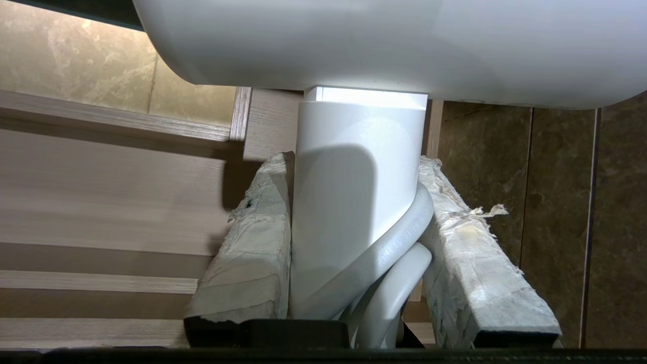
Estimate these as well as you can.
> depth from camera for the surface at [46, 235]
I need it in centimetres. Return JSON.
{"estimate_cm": 43.7}
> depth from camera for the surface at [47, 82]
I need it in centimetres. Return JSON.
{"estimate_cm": 66.3}
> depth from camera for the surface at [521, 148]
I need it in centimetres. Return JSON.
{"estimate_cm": 46.0}
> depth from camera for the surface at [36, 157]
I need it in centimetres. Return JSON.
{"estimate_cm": 43.4}
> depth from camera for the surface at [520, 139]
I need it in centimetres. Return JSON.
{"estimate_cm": 46.2}
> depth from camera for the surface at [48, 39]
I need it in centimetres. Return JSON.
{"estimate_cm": 66.6}
